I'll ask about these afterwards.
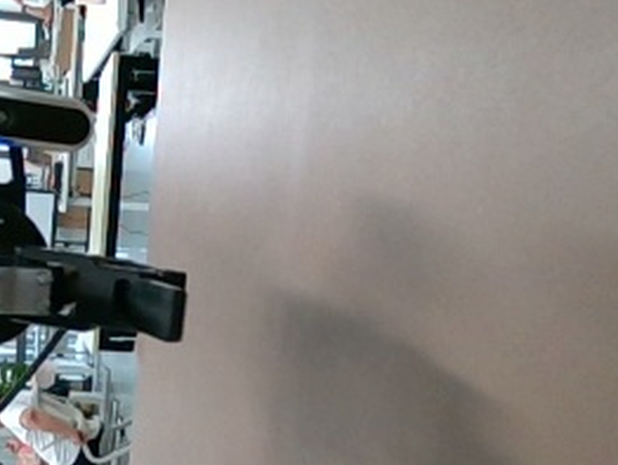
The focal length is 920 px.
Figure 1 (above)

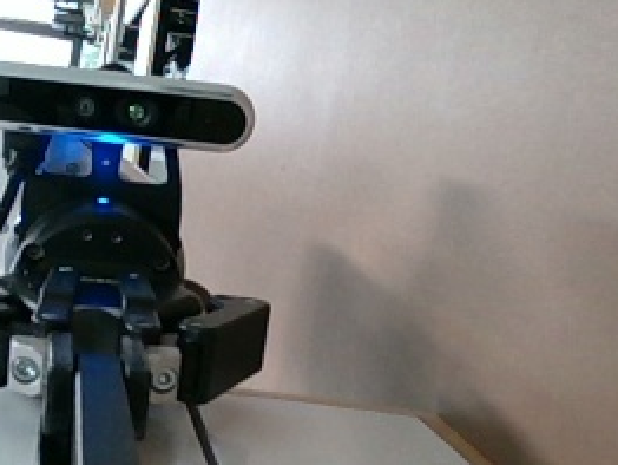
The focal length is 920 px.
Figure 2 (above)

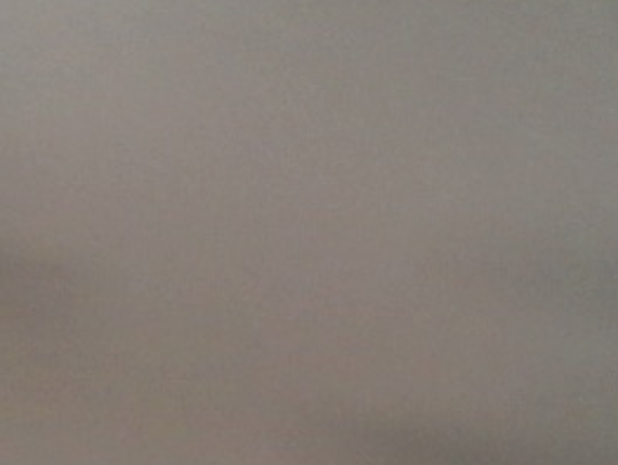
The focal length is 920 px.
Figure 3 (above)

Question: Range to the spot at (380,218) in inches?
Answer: roughly 16.3 inches

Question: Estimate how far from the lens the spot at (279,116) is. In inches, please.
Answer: roughly 16.1 inches

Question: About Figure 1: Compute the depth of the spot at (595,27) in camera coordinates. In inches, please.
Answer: roughly 13.4 inches

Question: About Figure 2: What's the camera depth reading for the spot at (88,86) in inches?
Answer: roughly 13.4 inches

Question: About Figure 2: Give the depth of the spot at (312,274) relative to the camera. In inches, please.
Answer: roughly 24.5 inches

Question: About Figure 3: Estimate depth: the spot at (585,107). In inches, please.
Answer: roughly 15.7 inches

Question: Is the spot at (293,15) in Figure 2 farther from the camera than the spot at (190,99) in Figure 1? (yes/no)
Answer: no

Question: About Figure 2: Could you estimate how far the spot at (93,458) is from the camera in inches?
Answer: roughly 7.3 inches

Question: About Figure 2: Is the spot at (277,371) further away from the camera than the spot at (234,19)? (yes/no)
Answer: no

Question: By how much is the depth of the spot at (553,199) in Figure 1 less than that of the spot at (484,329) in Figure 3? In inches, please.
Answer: 2.6 inches

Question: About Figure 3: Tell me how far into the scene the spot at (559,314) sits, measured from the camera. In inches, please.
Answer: roughly 16.4 inches

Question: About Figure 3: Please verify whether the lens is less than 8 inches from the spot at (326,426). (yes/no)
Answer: no

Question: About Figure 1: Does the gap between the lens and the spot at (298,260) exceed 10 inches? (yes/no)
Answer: yes

